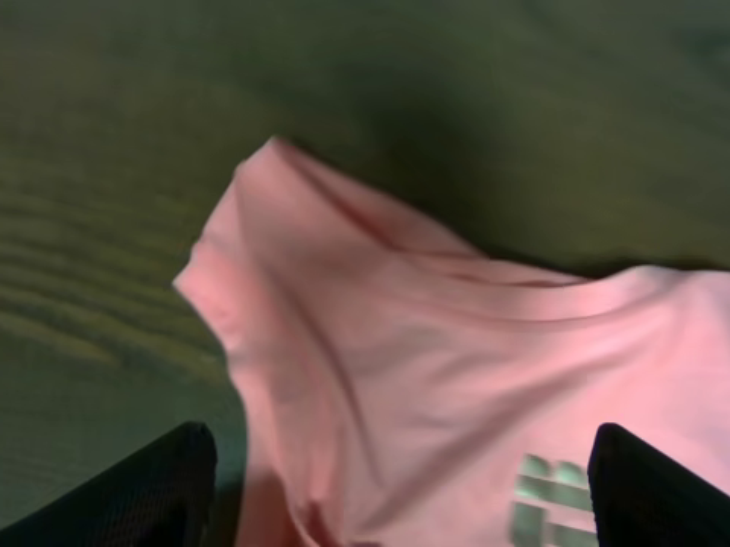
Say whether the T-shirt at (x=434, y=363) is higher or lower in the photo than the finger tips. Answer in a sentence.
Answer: In the photo, the T-shirt at (x=434, y=363) appears higher than the finger tips.
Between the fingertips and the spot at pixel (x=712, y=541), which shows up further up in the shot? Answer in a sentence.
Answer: In the shot, the fingertips appear further up.
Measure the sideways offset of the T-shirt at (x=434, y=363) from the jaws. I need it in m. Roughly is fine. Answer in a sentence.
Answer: The left-right offset of the T-shirt at (x=434, y=363) with respect to the end effector is 0.02 meters to the right.
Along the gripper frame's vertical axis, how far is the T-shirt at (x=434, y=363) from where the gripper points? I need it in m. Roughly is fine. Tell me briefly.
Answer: The gripper should go 0.07 meters down.
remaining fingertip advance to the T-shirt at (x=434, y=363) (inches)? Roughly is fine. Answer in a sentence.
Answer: The fingertips would draw level with the T-shirt at (x=434, y=363) after a forward move of 5 inches.
